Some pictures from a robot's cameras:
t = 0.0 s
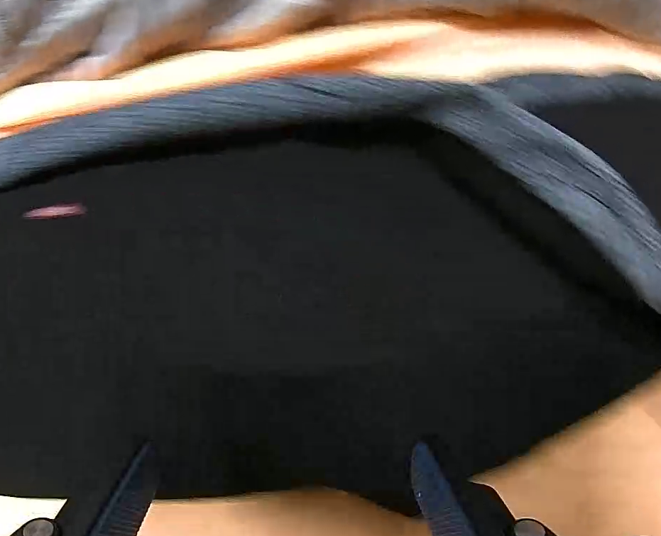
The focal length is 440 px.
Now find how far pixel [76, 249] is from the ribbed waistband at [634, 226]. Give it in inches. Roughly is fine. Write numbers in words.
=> ten inches
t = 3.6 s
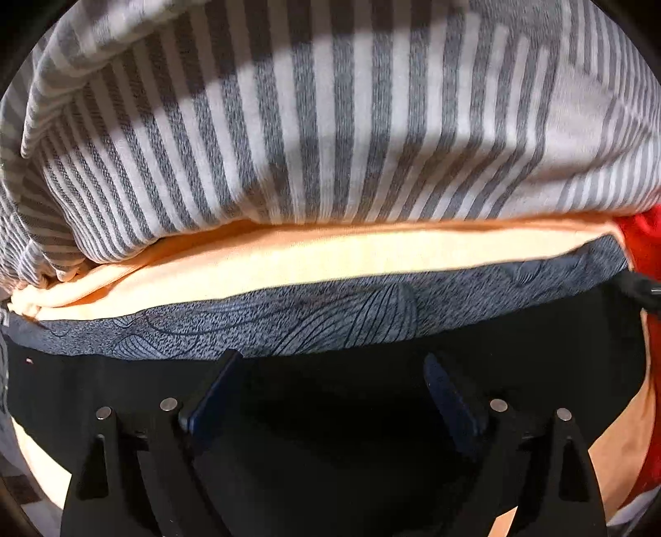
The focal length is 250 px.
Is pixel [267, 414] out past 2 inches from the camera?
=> yes
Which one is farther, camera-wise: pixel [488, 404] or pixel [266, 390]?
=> pixel [266, 390]
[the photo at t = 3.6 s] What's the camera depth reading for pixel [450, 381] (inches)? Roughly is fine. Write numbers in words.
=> three inches
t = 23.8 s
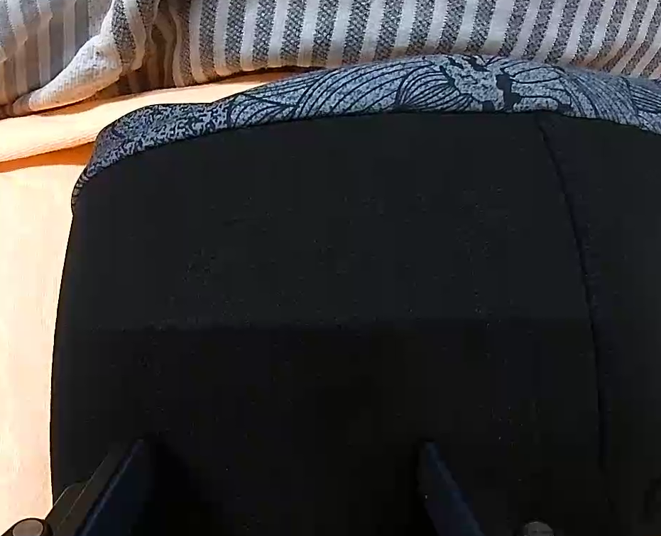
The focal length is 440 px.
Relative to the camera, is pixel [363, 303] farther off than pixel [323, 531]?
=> yes
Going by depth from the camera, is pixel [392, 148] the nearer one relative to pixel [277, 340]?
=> no
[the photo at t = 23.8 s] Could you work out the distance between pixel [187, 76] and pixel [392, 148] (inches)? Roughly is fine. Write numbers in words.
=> five inches
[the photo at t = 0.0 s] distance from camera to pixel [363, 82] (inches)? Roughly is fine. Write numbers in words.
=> eight inches
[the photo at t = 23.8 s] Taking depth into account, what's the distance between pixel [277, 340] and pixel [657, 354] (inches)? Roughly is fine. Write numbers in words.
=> five inches
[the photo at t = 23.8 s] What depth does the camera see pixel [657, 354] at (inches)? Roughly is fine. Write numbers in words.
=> four inches
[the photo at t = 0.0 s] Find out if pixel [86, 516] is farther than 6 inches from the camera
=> no
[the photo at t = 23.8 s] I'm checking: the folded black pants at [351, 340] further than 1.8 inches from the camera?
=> yes
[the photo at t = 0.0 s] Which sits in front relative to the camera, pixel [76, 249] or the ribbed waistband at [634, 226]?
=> the ribbed waistband at [634, 226]
